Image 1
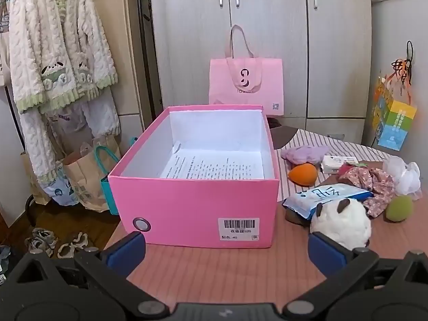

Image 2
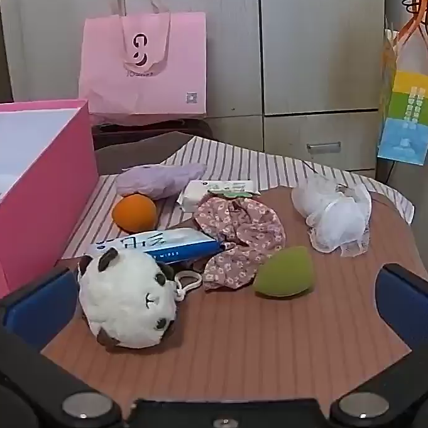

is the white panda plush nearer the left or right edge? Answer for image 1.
Right
